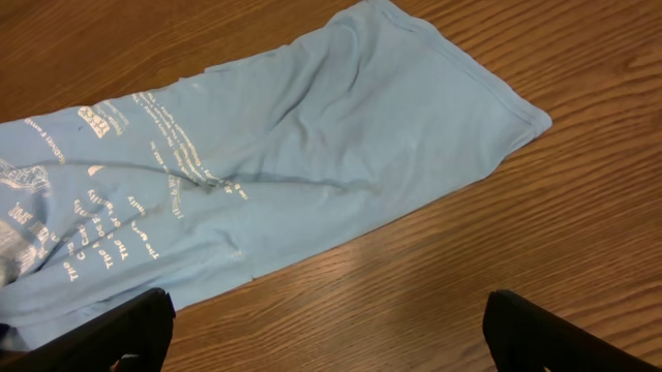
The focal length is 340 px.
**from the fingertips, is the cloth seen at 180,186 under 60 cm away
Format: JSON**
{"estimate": true}

